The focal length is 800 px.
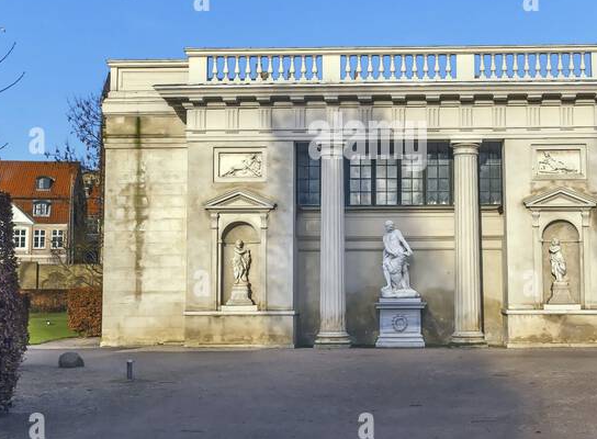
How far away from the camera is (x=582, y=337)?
906 inches

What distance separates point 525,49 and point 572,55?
1477 millimetres

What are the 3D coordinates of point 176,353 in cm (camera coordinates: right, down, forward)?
(-334, 370, 2275)

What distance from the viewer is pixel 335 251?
80.8ft

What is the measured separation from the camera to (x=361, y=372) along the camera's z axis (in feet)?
55.1

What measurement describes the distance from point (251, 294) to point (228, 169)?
3.91 meters

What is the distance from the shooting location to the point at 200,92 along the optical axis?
24.8m

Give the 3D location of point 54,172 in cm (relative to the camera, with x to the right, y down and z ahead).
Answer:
(-2192, -430, 7478)

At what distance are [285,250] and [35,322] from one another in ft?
59.4

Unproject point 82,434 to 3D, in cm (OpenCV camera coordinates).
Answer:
(-274, 275, 1071)

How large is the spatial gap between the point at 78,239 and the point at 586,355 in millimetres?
33099

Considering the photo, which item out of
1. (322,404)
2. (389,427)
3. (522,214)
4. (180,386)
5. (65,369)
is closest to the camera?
(389,427)

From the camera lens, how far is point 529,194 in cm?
2361

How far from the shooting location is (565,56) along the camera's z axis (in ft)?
79.6

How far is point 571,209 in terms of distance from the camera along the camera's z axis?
919 inches

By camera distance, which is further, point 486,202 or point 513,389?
point 486,202

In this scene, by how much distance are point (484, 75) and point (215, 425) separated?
55.5ft

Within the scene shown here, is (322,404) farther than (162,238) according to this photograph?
No

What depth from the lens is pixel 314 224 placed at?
84.9 feet

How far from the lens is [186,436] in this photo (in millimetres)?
10335

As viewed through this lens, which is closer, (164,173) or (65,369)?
(65,369)

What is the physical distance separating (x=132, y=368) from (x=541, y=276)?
12384 mm

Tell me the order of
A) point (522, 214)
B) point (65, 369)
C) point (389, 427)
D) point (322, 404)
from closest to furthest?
point (389, 427)
point (322, 404)
point (65, 369)
point (522, 214)
